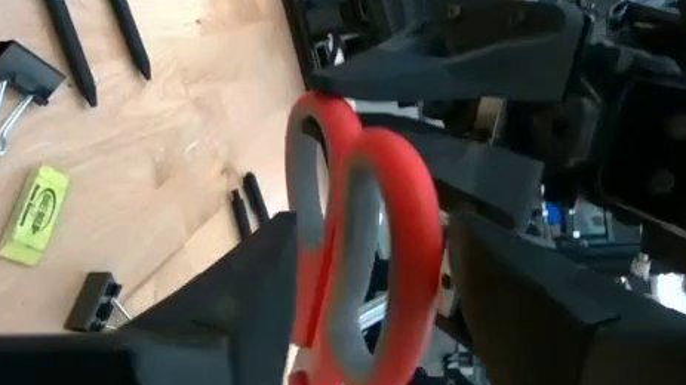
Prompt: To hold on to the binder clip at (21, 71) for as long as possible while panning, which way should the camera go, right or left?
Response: Left

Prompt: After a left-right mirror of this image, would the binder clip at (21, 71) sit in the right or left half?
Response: Right

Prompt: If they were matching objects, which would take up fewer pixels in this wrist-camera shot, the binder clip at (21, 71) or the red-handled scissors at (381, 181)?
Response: The binder clip

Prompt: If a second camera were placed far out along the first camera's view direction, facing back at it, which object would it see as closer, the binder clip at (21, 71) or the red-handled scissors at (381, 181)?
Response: The binder clip

